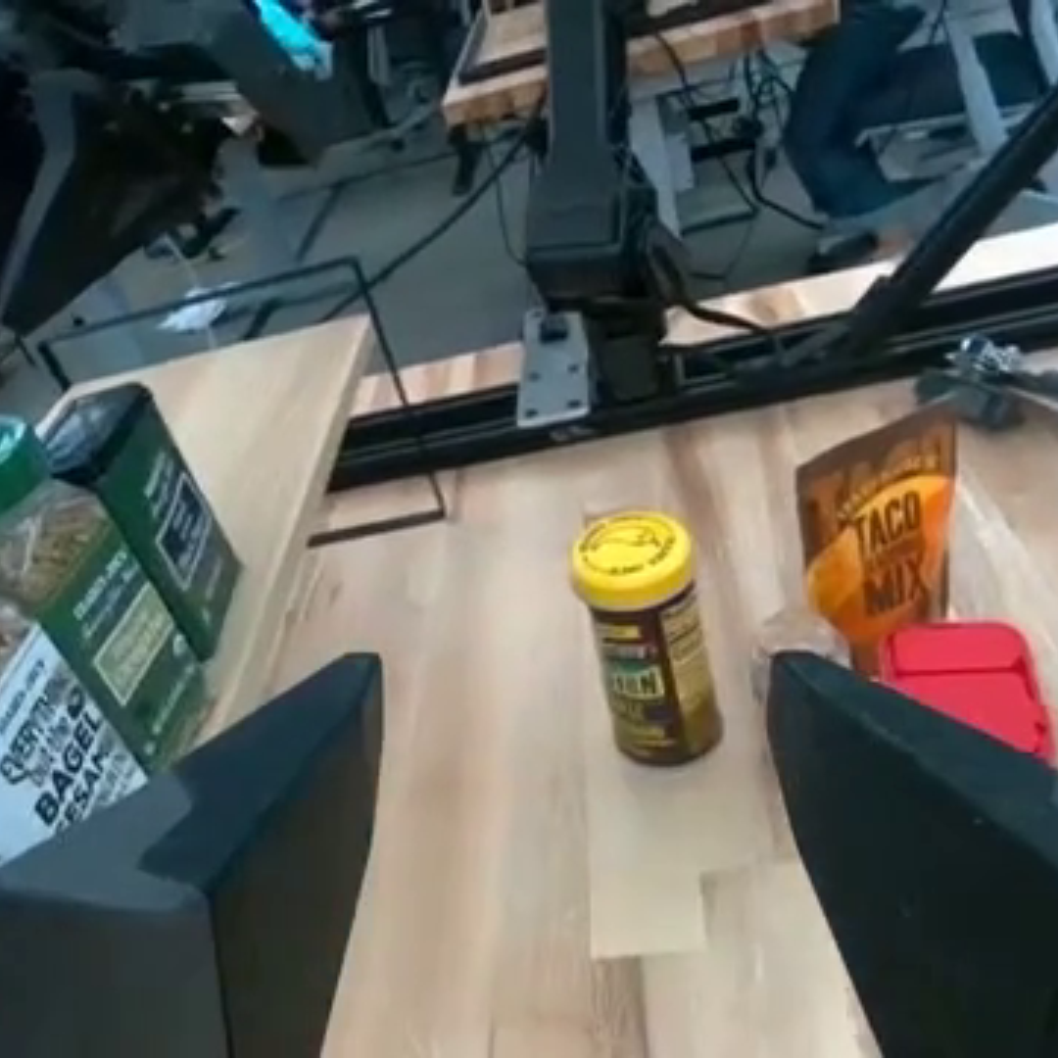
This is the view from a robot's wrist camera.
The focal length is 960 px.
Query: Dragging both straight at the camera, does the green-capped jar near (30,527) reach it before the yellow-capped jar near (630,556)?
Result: yes
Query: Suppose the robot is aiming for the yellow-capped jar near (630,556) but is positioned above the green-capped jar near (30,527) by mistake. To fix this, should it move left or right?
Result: right
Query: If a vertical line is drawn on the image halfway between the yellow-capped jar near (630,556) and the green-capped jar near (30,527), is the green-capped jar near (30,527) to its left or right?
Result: left
